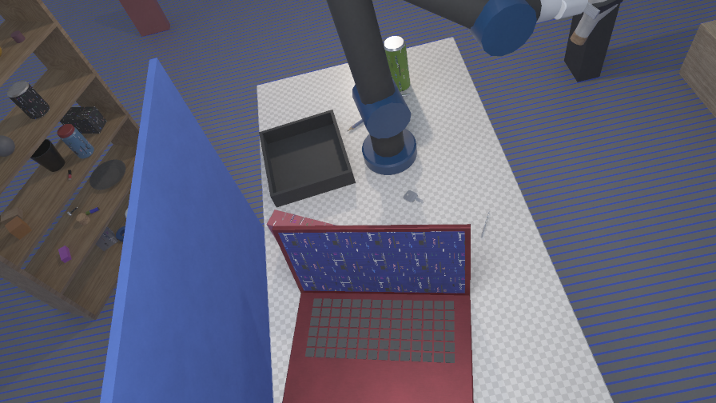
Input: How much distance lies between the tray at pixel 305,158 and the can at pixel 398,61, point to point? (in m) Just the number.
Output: 0.31
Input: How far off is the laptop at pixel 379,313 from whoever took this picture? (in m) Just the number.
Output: 0.92
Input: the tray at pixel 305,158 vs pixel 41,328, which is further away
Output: pixel 41,328
